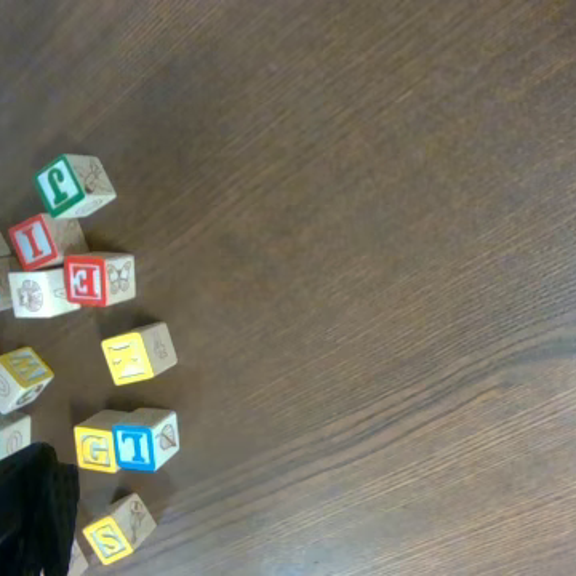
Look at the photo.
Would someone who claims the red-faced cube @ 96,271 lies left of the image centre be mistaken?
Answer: no
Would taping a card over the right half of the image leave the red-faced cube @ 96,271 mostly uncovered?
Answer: yes
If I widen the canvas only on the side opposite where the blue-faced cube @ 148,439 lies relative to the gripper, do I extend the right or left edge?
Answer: right
